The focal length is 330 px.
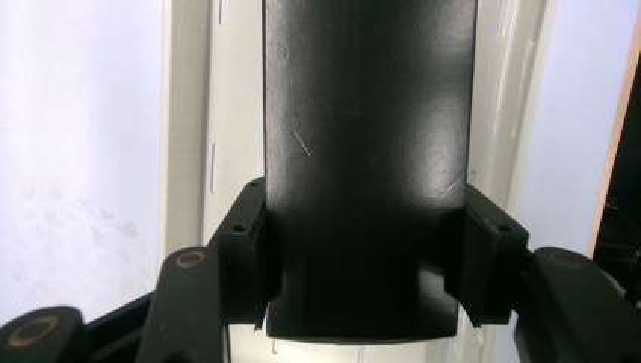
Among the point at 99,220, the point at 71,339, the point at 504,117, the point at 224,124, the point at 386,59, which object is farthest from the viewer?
the point at 99,220

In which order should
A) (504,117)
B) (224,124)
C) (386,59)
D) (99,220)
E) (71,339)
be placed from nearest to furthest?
1. (71,339)
2. (386,59)
3. (504,117)
4. (224,124)
5. (99,220)

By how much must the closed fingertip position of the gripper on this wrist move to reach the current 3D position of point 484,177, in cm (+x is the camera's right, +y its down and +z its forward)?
(9.4, -1.0, 9.4)

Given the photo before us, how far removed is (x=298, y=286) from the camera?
8.6 centimetres

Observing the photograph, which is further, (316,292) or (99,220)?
(99,220)

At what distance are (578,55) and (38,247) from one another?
41.6 centimetres

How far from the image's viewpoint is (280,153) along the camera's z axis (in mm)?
82

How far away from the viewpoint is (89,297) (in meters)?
0.271

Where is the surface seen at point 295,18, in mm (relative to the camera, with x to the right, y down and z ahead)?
(-6, -38, 77)

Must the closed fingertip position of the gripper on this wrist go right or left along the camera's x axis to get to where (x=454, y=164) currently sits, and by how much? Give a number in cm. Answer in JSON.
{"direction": "right", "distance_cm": 2.3}

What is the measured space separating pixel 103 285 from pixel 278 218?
260 millimetres

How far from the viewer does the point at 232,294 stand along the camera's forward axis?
0.076 metres

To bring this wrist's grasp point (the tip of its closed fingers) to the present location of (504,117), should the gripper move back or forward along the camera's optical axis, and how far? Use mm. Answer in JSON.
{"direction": "forward", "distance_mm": 85}

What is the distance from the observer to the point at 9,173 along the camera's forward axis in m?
0.267

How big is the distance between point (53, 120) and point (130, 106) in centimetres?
6.9

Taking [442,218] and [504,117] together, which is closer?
[442,218]

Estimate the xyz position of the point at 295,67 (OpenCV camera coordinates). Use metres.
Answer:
(-0.006, -0.027, 0.078)

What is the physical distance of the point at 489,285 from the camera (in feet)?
0.240

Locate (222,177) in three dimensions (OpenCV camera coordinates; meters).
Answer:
(-0.070, -0.003, 0.235)

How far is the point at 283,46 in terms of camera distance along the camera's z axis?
78 millimetres

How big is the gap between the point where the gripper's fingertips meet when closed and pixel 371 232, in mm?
31

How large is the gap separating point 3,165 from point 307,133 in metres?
0.317

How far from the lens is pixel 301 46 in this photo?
0.078 meters

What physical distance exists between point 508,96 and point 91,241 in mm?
321

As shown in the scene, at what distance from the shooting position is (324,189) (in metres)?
0.082

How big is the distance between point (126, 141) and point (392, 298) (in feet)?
0.781

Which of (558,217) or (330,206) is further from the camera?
(558,217)
